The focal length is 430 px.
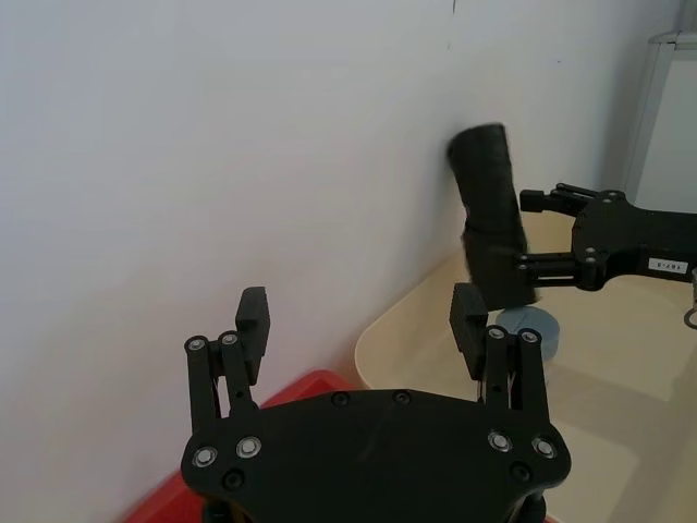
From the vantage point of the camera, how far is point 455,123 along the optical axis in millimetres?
372

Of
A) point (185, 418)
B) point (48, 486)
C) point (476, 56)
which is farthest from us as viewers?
point (476, 56)

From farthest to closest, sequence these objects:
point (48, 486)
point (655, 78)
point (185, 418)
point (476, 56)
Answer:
point (655, 78) → point (476, 56) → point (185, 418) → point (48, 486)

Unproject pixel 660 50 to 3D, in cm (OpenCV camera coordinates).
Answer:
(45.6, -30.9, 61.8)

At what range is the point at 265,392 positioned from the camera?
326 millimetres

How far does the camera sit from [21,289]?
18.9 cm

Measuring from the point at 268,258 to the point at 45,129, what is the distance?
0.473ft

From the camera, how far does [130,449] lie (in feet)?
0.827

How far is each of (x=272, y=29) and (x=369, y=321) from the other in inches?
10.26

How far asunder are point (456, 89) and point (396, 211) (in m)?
0.112

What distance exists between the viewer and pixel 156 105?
0.200 metres

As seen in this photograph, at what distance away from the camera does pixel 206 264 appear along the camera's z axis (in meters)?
0.257

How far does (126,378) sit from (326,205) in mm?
164

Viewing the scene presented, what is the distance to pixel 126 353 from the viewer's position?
235 mm

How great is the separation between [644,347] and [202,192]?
0.435m

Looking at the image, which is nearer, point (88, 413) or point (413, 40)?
point (88, 413)

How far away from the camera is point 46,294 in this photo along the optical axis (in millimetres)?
197

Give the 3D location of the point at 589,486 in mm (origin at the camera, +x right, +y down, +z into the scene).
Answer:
(183, 169, 320)

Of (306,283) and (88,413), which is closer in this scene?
(88,413)

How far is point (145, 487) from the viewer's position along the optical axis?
0.871ft

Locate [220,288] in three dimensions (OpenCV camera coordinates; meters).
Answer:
(-0.080, 0.016, 0.270)

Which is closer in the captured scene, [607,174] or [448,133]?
[448,133]

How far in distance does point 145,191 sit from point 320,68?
4.87 inches
